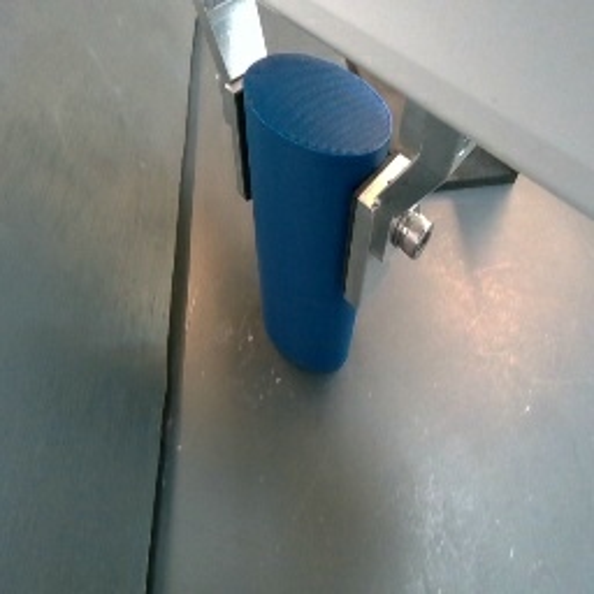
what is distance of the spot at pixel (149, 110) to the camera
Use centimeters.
about 24.1 cm
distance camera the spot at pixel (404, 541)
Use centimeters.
about 14.8 cm
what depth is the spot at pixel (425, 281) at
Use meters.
about 0.209 m
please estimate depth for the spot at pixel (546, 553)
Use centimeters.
about 14.5 cm
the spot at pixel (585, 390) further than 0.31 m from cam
no
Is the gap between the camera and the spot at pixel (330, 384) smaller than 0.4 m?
yes
